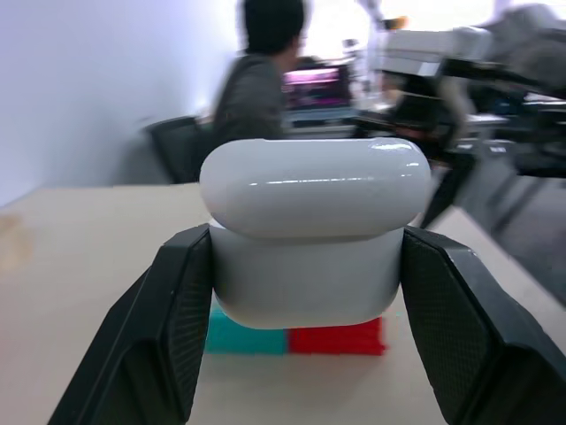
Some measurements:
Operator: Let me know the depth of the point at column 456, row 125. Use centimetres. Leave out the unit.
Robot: 22.1
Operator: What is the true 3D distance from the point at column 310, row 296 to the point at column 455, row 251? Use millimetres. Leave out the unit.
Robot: 36
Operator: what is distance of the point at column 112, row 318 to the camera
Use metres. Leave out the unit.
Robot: 0.062
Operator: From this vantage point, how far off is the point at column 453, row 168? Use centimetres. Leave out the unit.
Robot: 22.2
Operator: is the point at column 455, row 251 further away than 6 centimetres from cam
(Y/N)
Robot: Y
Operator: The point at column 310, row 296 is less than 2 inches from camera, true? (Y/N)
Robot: N
